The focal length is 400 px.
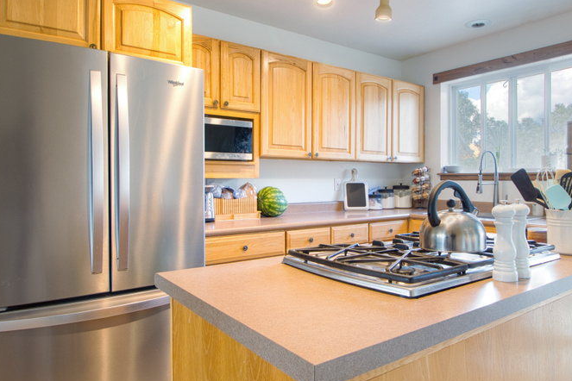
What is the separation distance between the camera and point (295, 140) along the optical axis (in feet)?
10.2

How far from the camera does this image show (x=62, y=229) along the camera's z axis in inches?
72.6

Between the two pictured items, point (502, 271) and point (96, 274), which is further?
point (96, 274)

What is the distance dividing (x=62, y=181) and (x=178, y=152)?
0.52 meters

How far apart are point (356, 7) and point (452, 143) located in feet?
5.72

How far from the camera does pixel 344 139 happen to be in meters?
3.40

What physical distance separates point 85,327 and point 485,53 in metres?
3.57

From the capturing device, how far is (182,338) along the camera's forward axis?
1188mm

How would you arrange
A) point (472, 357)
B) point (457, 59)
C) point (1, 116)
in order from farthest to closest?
point (457, 59) > point (1, 116) > point (472, 357)

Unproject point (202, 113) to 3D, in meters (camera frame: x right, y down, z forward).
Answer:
(-0.44, -0.42, 2.21)

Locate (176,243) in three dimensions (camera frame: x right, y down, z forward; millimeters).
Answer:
(-542, 266, 2106)

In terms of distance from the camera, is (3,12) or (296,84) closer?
(3,12)

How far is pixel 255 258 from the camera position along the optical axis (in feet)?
8.62

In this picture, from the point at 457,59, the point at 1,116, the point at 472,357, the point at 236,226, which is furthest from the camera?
the point at 457,59

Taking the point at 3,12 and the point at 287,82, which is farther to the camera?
the point at 287,82

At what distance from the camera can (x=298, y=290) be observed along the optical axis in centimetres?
97

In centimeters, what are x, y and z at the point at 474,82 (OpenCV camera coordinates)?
(180, -103, 365)

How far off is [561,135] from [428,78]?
1.37 meters

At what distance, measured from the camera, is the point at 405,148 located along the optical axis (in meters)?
3.84

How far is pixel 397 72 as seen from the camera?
4243 millimetres

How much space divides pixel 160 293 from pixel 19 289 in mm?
559

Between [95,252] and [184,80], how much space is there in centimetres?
94

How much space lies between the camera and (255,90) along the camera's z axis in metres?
2.91
